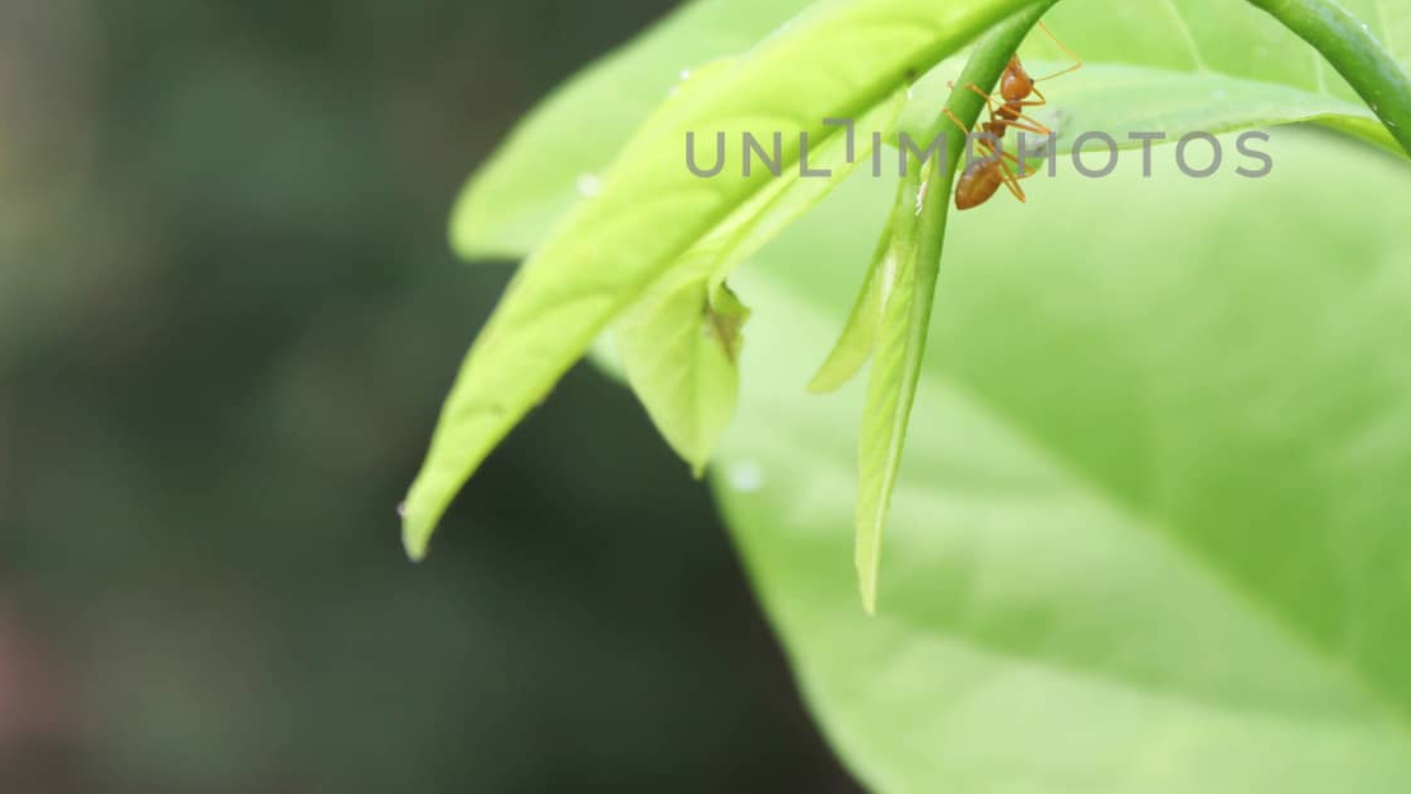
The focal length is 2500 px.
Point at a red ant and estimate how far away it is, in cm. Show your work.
Pixel: (1000, 125)
Opposite edges: (967, 209), (1051, 28)
Span in pixels = √((1051 - 967)² + (209 - 28)²) = 200 px
True span ≈ 1.1 cm
Distance from the camera = focal length · true span / span in pixels = 2500 · 1.1 / 200 = 13.8 cm
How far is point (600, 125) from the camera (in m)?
0.14
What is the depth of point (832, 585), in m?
0.16
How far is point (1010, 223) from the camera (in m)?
0.17
